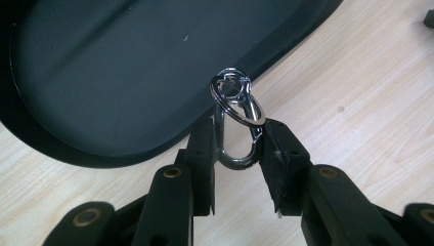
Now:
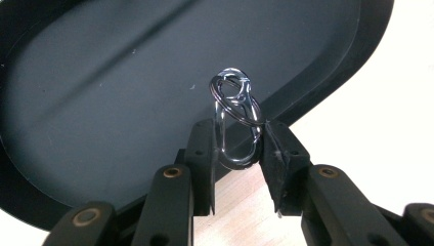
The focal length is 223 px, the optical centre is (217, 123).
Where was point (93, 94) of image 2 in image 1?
[97, 48]
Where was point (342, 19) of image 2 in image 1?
out of view
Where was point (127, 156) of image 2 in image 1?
[130, 104]
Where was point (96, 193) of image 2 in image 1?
[105, 138]
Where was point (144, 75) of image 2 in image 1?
[141, 29]
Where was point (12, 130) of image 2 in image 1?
[28, 83]
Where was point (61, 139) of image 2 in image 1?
[71, 91]
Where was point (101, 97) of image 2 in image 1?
[104, 51]
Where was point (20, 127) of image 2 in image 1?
[35, 80]
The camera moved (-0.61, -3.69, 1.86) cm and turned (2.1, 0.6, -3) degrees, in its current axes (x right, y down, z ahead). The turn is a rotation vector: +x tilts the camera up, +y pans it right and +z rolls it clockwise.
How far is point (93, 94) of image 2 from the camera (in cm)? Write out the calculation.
Match in image 1: (97, 48)
Lens distortion: small
Without the rotation = (97, 48) rotated by (-2.1, -0.6, 3) degrees = (99, 50)
Disparity in y = 50 − 94 = -44 px
Pixels from centre = 50 − 123 = -73 px
Depth = (focal length × move down − pixels from centre × move ahead) ÷ disparity = (223 × (-3.69) − (-73) × 1.86) ÷ (-44) = (-822.87 − (-135.78)) ÷ (-44) = -687.09 ÷ (-44) = 15.6 cm
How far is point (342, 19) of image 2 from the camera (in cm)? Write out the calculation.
Match in image 1: out of view, so can't triangulate
Depth by eye ≈ 17.5 cm
